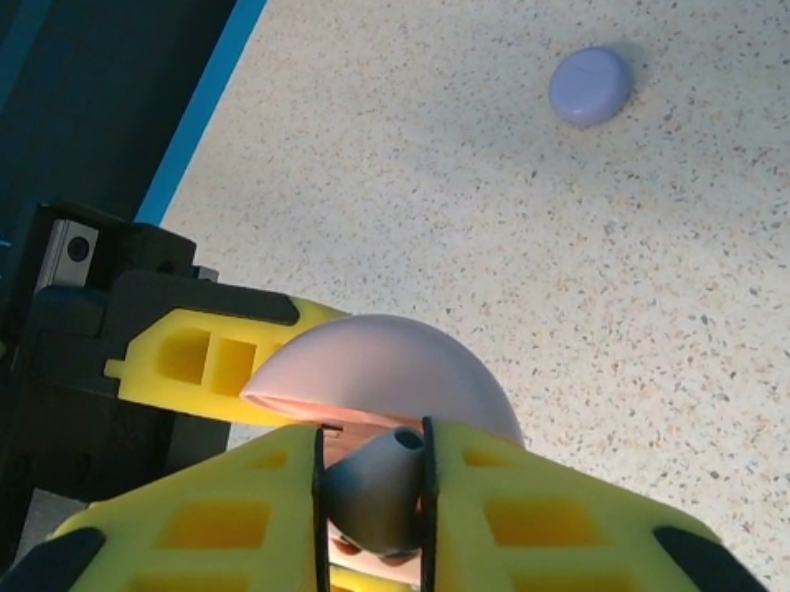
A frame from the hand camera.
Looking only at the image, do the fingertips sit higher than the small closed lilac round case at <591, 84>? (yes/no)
no
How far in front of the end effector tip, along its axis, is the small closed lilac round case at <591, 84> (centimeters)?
31.6
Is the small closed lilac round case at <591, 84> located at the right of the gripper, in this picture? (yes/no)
yes
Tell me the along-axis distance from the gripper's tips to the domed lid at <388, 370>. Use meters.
0.023
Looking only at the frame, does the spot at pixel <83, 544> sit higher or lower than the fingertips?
lower
